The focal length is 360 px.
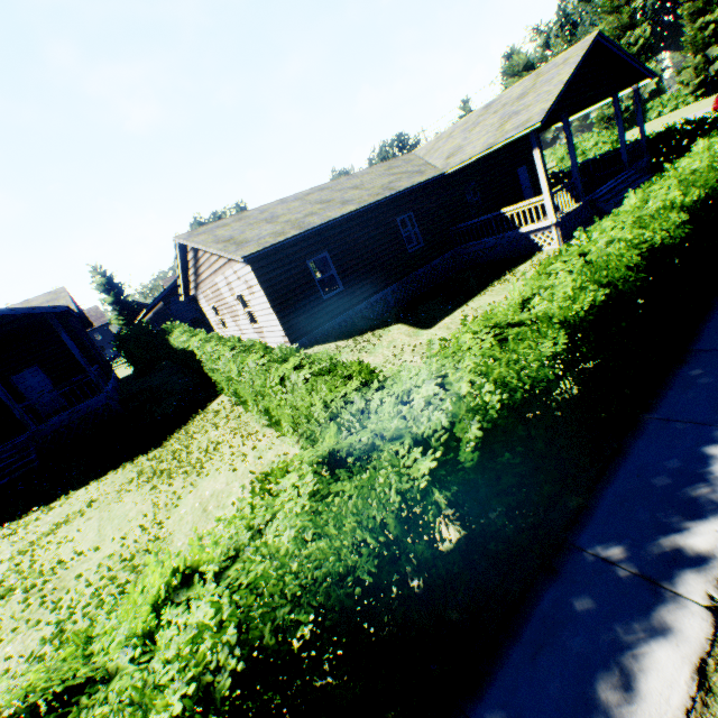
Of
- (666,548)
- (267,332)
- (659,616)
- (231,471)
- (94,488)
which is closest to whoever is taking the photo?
(659,616)

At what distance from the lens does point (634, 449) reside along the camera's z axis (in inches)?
170

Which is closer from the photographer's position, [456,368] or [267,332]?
[456,368]

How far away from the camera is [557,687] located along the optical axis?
2717 mm

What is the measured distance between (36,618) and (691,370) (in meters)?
10.5

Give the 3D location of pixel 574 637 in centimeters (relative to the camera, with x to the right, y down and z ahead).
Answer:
(177, 228, 294)

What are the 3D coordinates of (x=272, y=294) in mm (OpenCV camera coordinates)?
(-3120, -2315, 12883)

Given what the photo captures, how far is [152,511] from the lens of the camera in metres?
7.89

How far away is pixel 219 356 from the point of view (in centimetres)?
1163

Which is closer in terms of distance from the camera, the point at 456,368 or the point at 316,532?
the point at 316,532

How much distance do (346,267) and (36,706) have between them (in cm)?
1369

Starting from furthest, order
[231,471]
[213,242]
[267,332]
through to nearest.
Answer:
[267,332] > [213,242] > [231,471]

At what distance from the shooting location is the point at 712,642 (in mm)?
2586

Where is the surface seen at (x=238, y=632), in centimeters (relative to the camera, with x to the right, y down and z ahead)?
(-80, 180, 237)

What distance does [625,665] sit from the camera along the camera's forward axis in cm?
266

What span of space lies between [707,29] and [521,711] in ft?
283

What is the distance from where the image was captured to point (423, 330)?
11617 millimetres

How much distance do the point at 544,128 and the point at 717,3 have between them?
218 feet

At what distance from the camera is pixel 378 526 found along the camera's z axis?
102 inches

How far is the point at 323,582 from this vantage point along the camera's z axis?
2.53 meters

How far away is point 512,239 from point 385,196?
6.01 m

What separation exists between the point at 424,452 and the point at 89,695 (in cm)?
289

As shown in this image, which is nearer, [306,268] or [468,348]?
[468,348]
